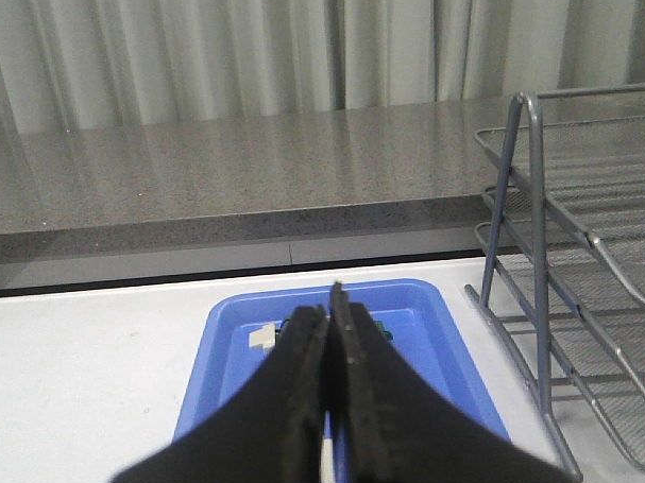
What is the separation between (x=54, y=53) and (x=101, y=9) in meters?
0.149

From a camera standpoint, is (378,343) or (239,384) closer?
(378,343)

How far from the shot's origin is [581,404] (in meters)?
0.472

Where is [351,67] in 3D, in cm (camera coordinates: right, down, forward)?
(6.8, -41.3, 121.9)

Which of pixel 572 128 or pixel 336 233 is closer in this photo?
pixel 572 128

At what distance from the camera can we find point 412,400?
78mm

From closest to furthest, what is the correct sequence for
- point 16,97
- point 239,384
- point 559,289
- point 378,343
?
point 378,343 → point 559,289 → point 239,384 → point 16,97

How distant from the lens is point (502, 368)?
52.4 centimetres

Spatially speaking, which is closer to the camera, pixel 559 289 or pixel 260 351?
pixel 559 289

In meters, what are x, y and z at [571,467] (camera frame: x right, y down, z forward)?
(0.188, 0.170, 0.402)

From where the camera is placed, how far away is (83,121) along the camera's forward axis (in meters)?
1.234

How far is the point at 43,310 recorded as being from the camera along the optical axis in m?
0.696

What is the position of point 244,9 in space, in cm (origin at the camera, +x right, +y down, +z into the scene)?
(-17.4, -52.3, 115.8)

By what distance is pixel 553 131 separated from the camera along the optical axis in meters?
0.611

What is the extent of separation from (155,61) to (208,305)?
0.775 metres

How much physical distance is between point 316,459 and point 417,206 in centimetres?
63.0

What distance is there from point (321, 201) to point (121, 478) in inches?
25.85

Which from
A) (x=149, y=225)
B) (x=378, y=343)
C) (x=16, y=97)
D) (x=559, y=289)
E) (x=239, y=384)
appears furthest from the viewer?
(x=16, y=97)

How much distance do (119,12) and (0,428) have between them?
947 mm

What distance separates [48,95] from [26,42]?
12.1cm

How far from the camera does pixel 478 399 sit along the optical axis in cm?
44.5

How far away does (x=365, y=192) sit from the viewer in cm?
73.0

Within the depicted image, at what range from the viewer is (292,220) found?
0.700 meters
